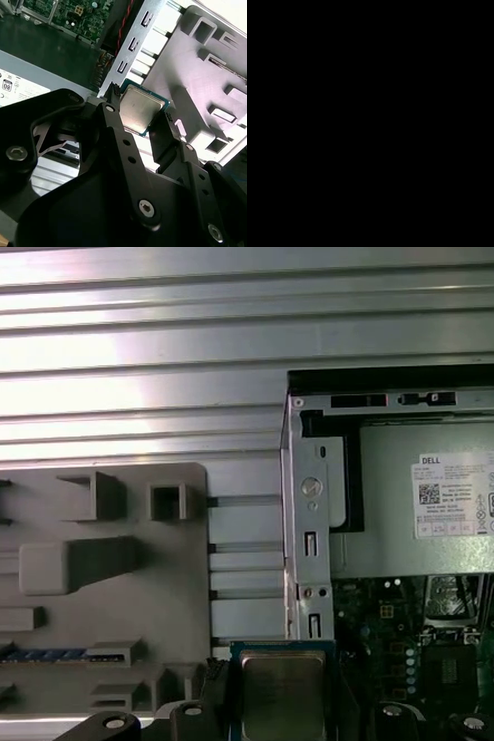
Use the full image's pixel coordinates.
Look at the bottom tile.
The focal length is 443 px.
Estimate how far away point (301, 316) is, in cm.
38.9
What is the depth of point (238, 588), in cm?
37.8
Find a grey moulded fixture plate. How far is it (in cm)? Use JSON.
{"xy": [68, 567], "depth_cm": 23.8}
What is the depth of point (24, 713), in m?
0.371
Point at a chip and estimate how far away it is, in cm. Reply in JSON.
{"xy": [282, 694], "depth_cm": 14.9}
